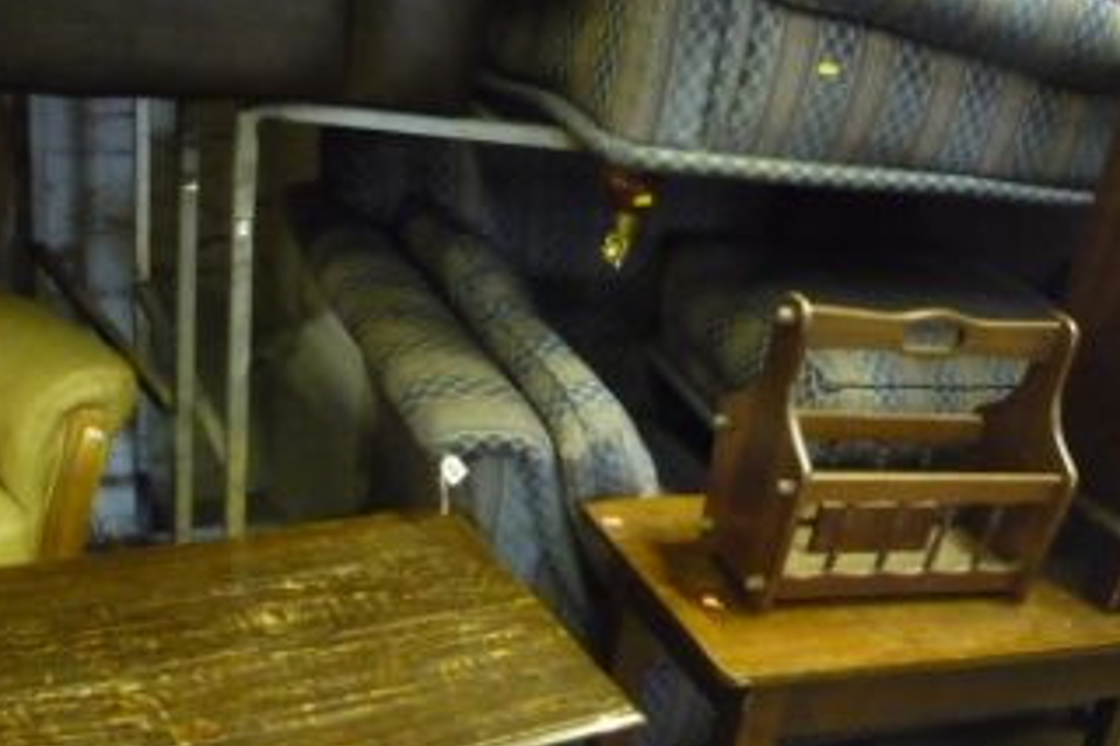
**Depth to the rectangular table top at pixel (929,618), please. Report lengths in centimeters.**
227 centimeters.

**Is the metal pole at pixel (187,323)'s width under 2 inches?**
Yes.

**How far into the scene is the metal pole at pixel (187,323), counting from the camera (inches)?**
109 inches.

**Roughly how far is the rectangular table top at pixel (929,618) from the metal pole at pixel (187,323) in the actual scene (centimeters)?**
124 centimeters.

